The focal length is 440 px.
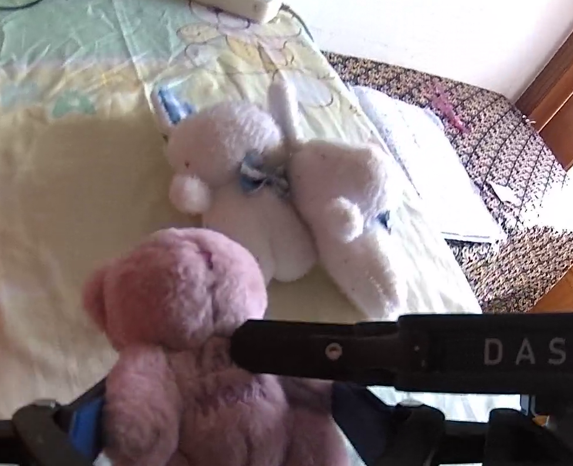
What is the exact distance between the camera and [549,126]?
1199mm

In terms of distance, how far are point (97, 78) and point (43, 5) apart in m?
0.168

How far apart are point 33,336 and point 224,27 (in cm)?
40.0

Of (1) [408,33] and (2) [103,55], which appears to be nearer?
(2) [103,55]

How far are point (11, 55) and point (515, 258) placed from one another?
0.877 meters

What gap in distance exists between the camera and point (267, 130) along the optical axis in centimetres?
26.1

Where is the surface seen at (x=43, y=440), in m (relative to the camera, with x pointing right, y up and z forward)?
(-0.049, -0.041, 0.071)

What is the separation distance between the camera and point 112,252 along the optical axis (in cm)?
24.9

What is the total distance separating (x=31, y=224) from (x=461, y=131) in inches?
31.81

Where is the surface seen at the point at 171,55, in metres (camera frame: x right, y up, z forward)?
(-0.108, 0.176, 0.395)

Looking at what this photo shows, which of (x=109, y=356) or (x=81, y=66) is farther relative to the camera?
(x=81, y=66)

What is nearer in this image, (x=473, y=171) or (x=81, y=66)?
(x=81, y=66)

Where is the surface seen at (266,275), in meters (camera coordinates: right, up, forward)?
(-0.011, -0.025, 0.252)

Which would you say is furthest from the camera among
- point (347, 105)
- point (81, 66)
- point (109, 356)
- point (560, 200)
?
point (560, 200)

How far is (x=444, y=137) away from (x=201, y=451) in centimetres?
74.5

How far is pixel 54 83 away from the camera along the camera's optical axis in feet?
1.042

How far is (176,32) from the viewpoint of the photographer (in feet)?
1.389

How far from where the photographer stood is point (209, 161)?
0.248 meters

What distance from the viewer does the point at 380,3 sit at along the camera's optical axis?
2.427ft

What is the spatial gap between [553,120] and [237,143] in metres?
1.331

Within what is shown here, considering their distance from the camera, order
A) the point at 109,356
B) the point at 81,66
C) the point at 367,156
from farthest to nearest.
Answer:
the point at 81,66 > the point at 367,156 > the point at 109,356

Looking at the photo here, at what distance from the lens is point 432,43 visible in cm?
87.2

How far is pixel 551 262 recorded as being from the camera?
925 mm
